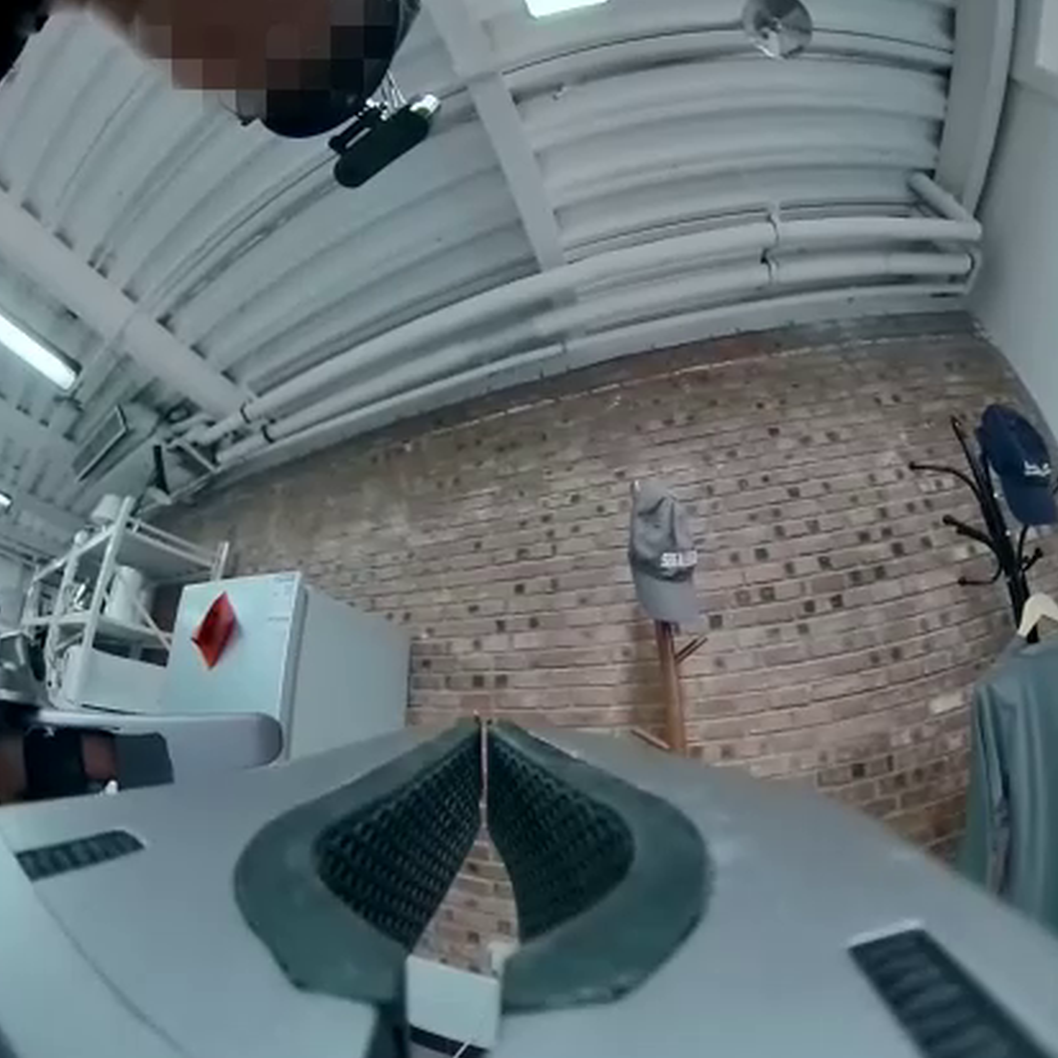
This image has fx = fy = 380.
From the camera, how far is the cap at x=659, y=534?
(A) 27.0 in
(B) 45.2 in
A
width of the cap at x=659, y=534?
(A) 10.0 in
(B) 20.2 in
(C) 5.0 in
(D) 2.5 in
C
